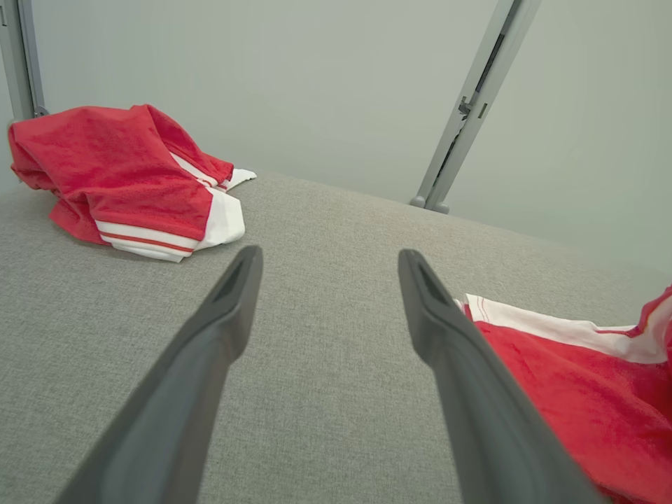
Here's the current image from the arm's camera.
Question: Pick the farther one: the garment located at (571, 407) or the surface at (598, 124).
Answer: surface at (598, 124)

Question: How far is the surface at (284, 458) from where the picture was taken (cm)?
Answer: 20.3

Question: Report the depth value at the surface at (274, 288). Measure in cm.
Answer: 29.6

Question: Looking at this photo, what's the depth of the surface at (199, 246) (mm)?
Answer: 298

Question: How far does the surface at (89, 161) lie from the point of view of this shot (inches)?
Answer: 10.6

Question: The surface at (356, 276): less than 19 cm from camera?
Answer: no

